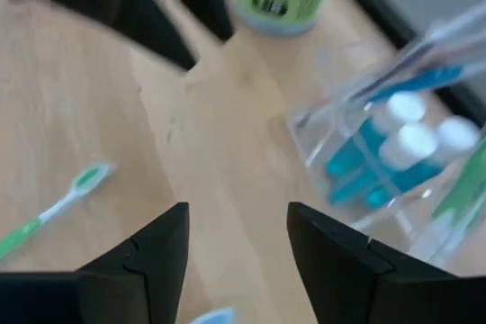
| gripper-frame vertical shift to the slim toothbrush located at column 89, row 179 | 3.9 cm down |
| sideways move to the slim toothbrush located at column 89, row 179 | 10.9 cm to the left |
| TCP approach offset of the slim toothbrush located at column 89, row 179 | 12.1 cm |
